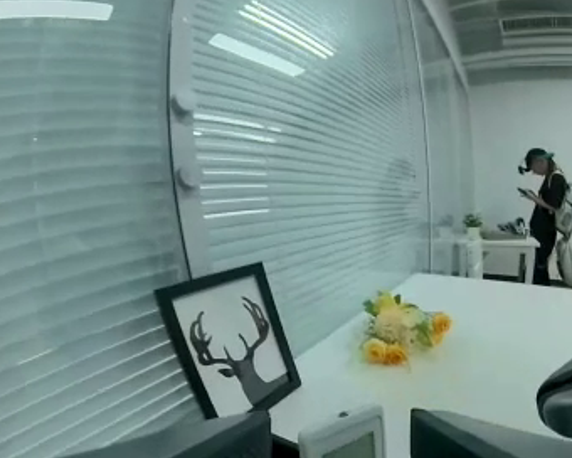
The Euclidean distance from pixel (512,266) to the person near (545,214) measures 113.2 centimeters.
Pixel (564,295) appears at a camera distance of 46.6 centimeters.
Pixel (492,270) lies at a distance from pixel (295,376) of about 306.1 centimeters.
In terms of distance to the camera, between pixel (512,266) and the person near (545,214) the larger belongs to pixel (512,266).
